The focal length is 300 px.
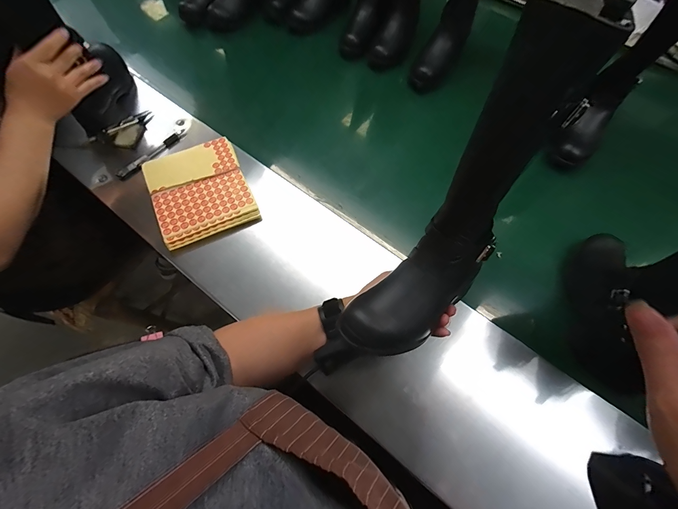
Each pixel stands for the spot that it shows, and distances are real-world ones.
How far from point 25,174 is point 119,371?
0.452m

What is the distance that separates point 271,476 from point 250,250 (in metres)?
0.350

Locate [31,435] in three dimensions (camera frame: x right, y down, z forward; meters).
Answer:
(-0.170, 0.100, 0.167)

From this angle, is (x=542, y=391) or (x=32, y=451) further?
(x=542, y=391)

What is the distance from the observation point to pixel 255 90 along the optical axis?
0.974 meters

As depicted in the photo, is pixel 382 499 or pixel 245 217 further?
pixel 245 217

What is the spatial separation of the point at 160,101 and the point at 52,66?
0.301 meters

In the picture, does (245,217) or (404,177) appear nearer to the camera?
(245,217)

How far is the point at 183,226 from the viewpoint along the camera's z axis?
0.502 meters

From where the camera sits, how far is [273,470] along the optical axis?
233 millimetres

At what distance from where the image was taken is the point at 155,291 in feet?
4.083

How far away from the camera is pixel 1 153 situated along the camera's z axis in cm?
45.5

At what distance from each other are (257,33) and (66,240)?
0.731 metres

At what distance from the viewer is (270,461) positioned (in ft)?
0.779

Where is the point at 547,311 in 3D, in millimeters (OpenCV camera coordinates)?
(389, 106, 562)

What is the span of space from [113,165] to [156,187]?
0.213 meters

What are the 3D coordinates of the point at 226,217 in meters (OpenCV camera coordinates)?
(-0.191, -0.063, 0.514)

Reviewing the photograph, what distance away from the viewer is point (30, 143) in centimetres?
47.8

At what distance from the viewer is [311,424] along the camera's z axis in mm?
284

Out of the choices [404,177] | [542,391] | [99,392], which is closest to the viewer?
[99,392]

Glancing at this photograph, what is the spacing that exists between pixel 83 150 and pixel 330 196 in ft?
1.653

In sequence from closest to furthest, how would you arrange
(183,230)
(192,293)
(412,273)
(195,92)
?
(412,273) → (183,230) → (195,92) → (192,293)

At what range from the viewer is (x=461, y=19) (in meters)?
0.646
